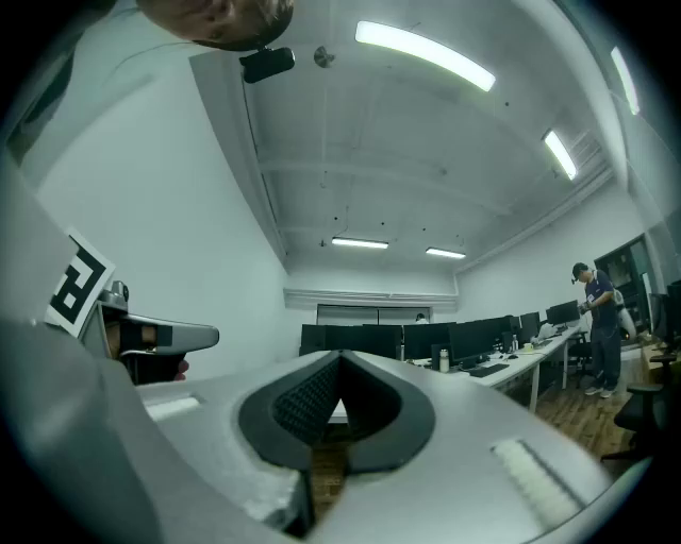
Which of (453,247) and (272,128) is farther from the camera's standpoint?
(453,247)

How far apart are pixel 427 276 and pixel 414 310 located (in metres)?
1.105

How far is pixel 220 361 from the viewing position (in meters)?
1.217

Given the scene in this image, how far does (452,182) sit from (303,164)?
8.452 ft

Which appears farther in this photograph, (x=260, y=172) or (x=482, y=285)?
(x=482, y=285)

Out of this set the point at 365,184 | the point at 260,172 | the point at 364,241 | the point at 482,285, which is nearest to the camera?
the point at 260,172

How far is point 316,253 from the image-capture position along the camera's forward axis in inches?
177.84

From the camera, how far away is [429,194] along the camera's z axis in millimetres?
2669

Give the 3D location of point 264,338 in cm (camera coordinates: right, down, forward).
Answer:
(-126.5, 110.9, 244.0)

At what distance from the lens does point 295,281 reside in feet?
13.762

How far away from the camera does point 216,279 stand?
4.108 ft

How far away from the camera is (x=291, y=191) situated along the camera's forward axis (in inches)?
111.40

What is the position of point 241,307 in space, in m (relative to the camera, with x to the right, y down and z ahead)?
(-1.174, 0.420, 1.712)

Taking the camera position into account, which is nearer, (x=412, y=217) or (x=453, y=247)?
(x=412, y=217)

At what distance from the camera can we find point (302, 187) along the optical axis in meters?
2.748

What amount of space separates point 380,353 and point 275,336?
2613 mm

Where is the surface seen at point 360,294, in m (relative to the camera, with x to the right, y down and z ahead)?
(0.521, 0.588, 4.129)

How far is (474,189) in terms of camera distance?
7.701 feet

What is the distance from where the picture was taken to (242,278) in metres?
1.750

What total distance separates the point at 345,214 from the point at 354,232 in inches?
24.84

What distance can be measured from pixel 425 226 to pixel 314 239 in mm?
2728

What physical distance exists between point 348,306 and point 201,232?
397.4 centimetres

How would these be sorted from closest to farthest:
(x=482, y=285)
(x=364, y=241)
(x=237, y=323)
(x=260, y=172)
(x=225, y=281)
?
1. (x=225, y=281)
2. (x=237, y=323)
3. (x=260, y=172)
4. (x=364, y=241)
5. (x=482, y=285)
